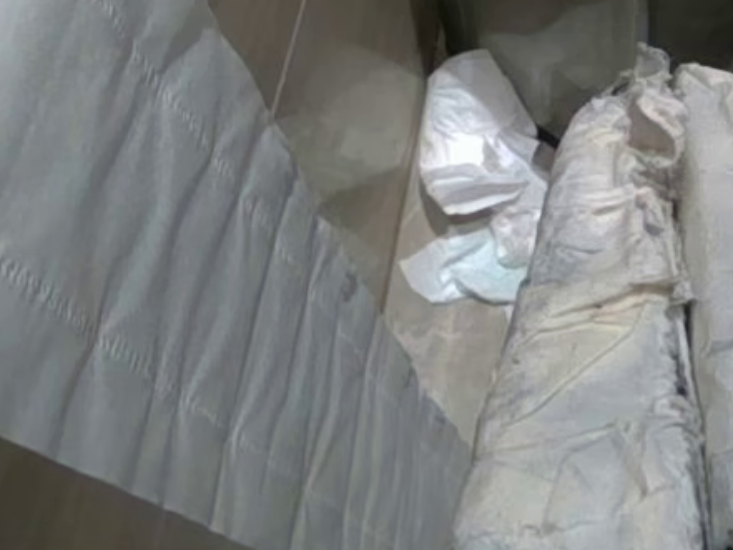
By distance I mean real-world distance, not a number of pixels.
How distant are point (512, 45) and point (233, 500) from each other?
0.512 meters

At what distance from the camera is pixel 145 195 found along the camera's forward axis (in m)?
0.233

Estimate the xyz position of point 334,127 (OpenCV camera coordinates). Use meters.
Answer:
(-0.016, -0.087, 0.638)

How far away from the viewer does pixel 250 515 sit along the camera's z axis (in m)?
0.306

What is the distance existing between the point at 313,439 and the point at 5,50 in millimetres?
188

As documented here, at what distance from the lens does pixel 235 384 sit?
28.9cm

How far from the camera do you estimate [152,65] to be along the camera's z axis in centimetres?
22.9

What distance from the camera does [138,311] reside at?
0.777ft

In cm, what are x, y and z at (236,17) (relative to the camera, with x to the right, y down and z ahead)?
(-5.6, -11.5, 48.6)

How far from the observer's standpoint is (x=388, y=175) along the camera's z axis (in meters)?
0.758

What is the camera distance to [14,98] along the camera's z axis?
7.56 inches

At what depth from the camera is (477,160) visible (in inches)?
30.91

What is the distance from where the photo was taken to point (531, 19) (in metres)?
0.685

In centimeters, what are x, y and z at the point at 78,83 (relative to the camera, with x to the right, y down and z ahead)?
(-5.2, -3.6, 20.8)
